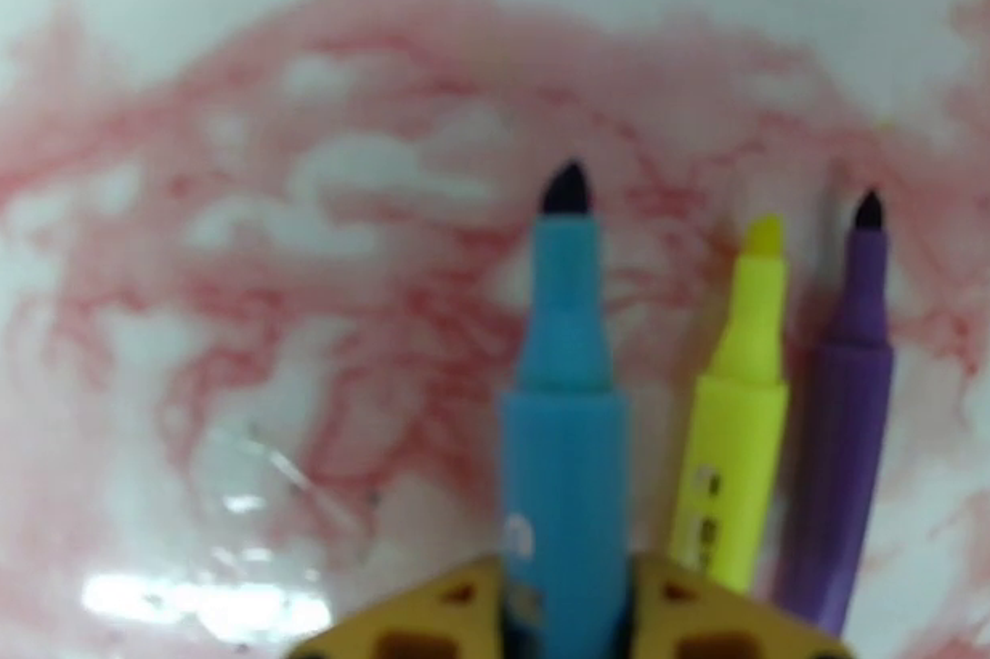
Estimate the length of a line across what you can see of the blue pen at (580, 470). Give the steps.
Physical size ≈ 1.4 cm
Opposite edges: (501, 470), (628, 470)
Apparent size = 628 - 501 = 127 px
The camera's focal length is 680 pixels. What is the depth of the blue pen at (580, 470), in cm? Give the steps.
Distance = focal length * physical size / apparent size = 680 * 1.4 / 127 = 7.5 cm
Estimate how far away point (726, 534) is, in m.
0.098
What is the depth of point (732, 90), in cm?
10.6
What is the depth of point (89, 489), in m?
0.087
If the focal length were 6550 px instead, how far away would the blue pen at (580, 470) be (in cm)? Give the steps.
Distance = focal length * physical size / apparent size = 6550 * 1.4 / 127 = 72.2 cm
